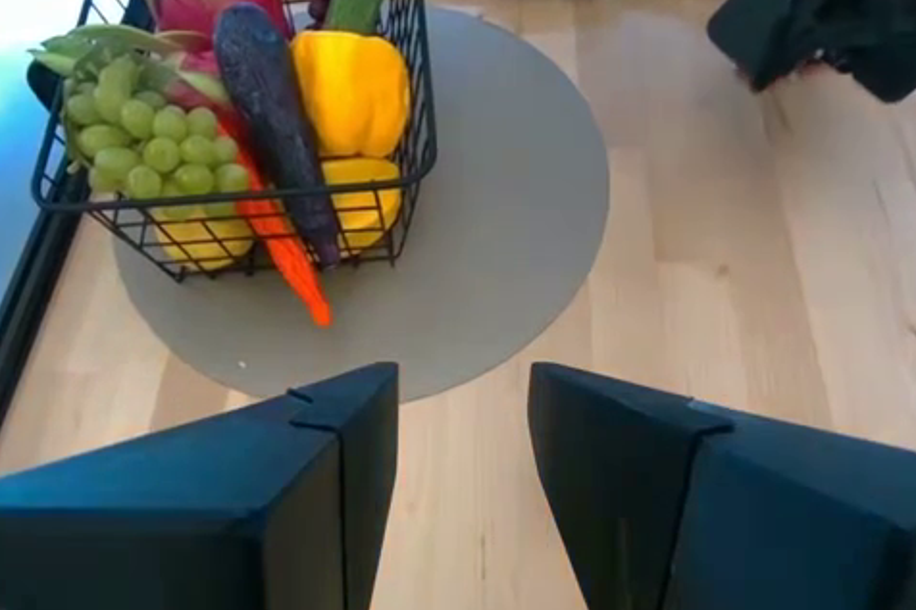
Suppose the basket at x=210, y=247 moved straight down the image without any sideways drift. Would it end up in the right half of the frame? no
Suppose the left side of the image were blacked out. Would the part of the basket at x=210, y=247 be hidden? yes
